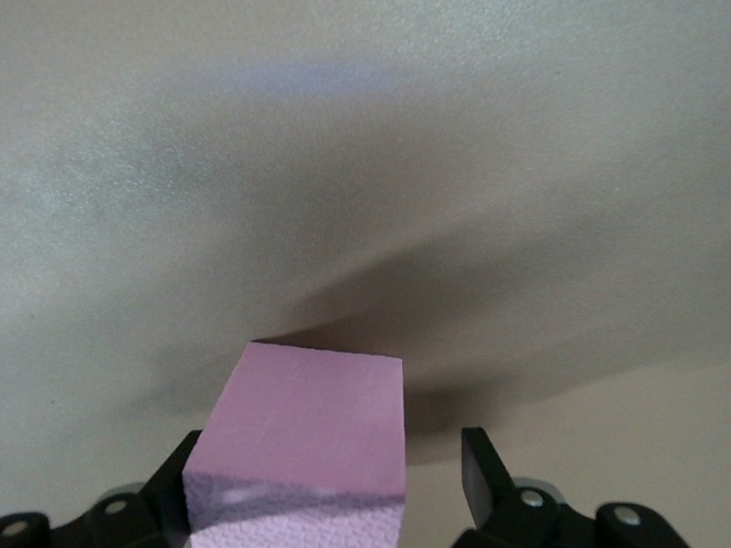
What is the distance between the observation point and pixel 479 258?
0.497 feet

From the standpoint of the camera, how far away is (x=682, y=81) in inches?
4.90

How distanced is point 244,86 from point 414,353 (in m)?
0.109

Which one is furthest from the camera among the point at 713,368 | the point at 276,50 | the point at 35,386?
the point at 35,386

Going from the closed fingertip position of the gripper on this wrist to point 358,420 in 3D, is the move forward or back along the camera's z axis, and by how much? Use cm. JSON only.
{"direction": "back", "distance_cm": 2.9}

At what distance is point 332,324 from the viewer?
0.546 feet

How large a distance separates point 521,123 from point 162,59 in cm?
11.0

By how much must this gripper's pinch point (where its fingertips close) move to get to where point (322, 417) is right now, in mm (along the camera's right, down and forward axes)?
(-3, -16, -28)

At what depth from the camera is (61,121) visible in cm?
14.2

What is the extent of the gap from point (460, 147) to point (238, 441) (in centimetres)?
10.9

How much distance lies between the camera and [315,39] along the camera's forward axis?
0.127m

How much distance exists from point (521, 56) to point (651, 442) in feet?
0.522

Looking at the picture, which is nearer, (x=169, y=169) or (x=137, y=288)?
(x=169, y=169)

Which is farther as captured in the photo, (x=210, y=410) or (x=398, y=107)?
(x=210, y=410)

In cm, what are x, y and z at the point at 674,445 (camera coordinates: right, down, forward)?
(12.5, 7.0, 17.9)

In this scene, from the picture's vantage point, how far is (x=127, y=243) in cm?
15.8

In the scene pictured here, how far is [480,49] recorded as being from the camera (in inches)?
4.92

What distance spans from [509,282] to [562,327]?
27 millimetres

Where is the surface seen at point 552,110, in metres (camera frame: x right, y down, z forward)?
(0.055, -0.049, 0.130)

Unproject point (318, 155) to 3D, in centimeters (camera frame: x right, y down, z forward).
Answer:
(-1.6, -3.8, 14.1)

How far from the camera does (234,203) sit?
14.9cm

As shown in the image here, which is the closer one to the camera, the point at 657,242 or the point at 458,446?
the point at 657,242

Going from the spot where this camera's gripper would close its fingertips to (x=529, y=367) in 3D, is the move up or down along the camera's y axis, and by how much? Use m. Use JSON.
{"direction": "up", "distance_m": 0.025}

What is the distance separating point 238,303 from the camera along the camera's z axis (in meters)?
0.165

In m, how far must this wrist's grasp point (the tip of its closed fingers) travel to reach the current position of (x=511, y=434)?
0.073

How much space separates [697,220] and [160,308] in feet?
0.624

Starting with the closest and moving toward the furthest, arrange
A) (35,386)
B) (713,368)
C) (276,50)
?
(276,50) < (713,368) < (35,386)
